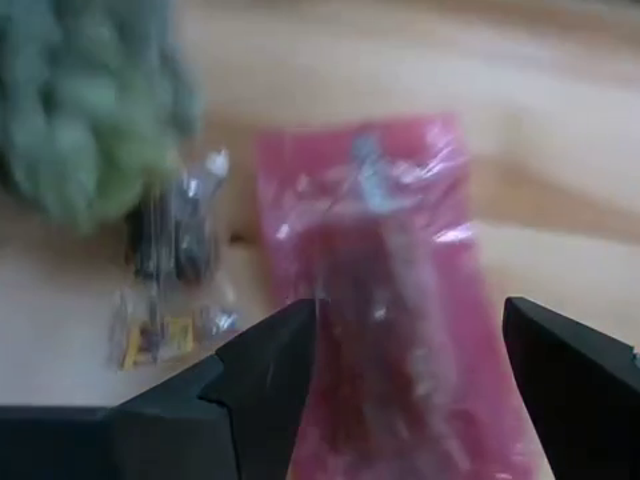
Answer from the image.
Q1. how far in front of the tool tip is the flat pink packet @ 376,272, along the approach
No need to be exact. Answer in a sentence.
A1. Ignoring sideways offset, the flat pink packet @ 376,272 is ahead of the fingertips along the approach axis by 17mm.

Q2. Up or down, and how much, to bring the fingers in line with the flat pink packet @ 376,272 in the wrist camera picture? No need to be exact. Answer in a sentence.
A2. The vertical component of the flat pink packet @ 376,272's offset from the gripper axis, in the wrist image, is 5mm up.

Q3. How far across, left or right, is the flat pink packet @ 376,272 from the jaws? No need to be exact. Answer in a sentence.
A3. Centering the tool tip on the flat pink packet @ 376,272 calls for a sideways translation of 10mm to the left.

